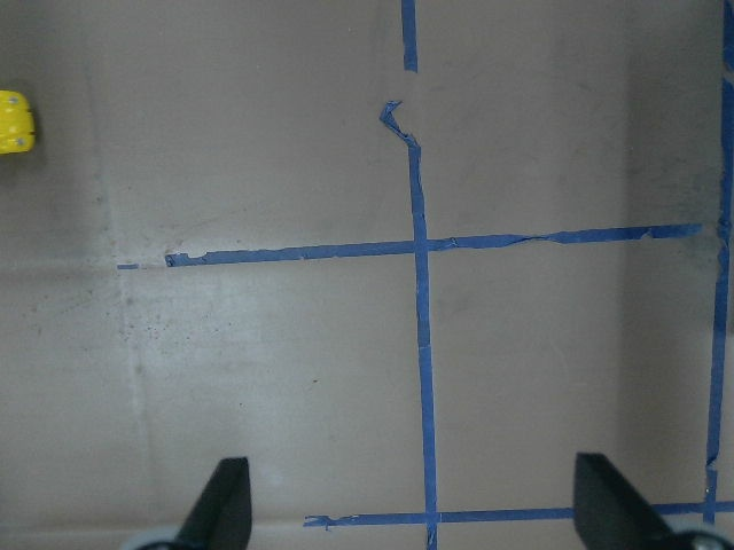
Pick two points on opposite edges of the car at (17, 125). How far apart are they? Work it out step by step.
Real span ~ 4.6 cm
Opposite edges: (17, 92), (17, 151)
Span in the image = 151 - 92 = 59 px
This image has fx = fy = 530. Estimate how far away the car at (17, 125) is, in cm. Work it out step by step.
Depth = focal length * real span / span in the image = 530 * 4.6 / 59 = 41.3 cm
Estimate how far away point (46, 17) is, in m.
0.410
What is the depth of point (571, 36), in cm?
39.7
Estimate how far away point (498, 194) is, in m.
0.419
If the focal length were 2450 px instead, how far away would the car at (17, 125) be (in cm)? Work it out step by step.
Depth = focal length * real span / span in the image = 2450 * 4.6 / 59 = 191.0 cm
